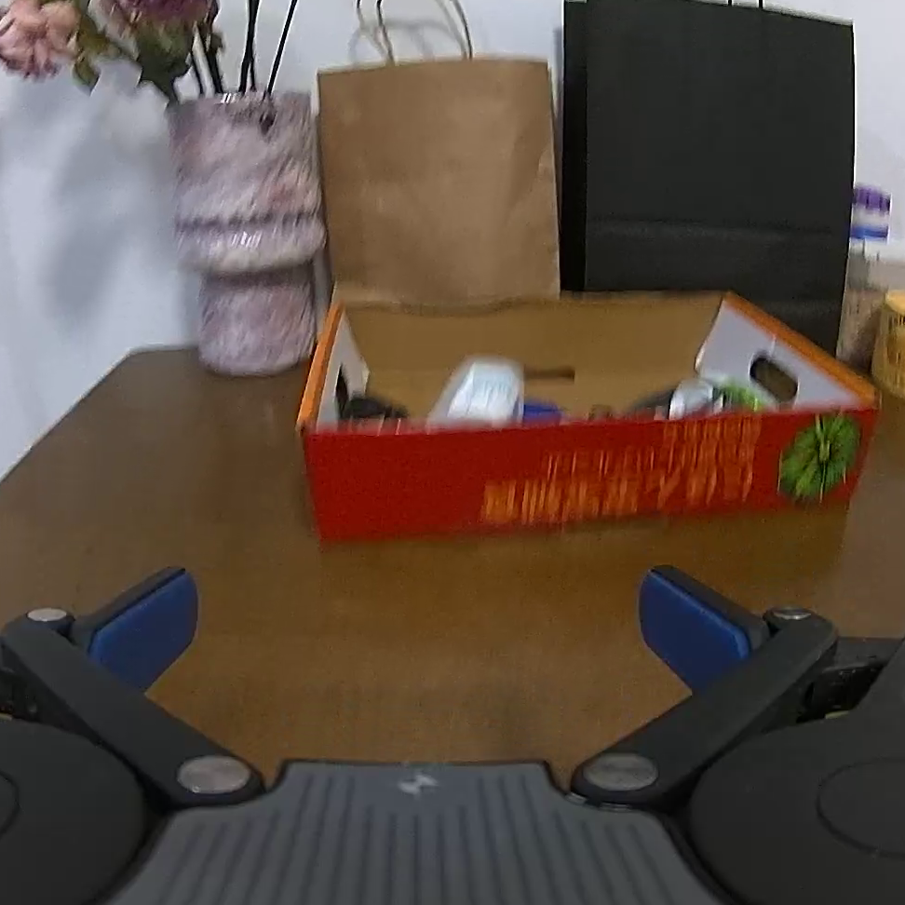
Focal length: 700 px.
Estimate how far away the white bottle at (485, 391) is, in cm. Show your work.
Physical size: about 4.7 cm
Edges: (442, 391), (523, 391)
Apparent size = 523 - 442 = 81 px
Distance = focal length * physical size / apparent size = 700 * 4.7 / 81 = 40.6 cm
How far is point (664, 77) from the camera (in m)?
0.50
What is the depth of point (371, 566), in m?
0.35
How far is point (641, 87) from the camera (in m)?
0.50
